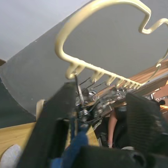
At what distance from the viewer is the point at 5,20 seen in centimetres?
82.1

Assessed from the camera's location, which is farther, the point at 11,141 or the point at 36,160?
the point at 11,141

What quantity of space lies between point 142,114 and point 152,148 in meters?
0.02

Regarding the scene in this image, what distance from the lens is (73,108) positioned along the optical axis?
7.1 centimetres

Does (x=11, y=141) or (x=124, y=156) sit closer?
(x=124, y=156)

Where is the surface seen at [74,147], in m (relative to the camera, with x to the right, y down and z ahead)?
(-0.004, 0.029, 0.063)

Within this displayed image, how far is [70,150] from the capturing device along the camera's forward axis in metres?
0.06

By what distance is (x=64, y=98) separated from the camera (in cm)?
7.7

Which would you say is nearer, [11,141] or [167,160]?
[167,160]

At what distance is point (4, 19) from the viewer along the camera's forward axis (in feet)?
2.68

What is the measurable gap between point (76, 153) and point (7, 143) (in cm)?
31.3

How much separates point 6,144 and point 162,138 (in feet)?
1.08

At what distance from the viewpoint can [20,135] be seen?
334 millimetres

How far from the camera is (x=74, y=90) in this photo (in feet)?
0.29

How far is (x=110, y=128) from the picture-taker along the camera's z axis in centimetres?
101.6

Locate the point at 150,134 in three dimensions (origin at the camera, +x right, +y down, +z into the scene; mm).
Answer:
(33, 25, 66)

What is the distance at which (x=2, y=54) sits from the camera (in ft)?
3.38

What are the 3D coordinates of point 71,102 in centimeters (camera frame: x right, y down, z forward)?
(-0.7, 1.0, 7.4)

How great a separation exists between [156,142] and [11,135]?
336 millimetres

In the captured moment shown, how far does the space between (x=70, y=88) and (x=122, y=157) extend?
52 millimetres
